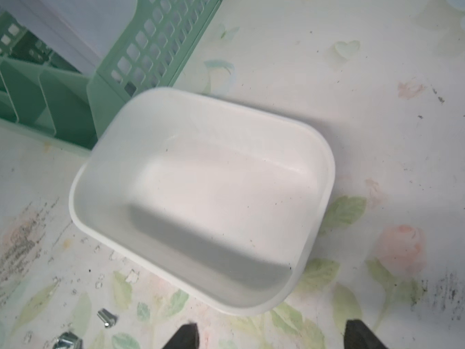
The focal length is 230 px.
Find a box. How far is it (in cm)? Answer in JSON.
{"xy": [218, 199], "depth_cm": 27.9}
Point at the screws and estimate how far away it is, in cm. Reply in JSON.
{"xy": [70, 343], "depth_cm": 24.8}
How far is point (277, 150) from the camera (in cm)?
27.3
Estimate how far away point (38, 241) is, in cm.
30.7
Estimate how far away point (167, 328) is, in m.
0.240
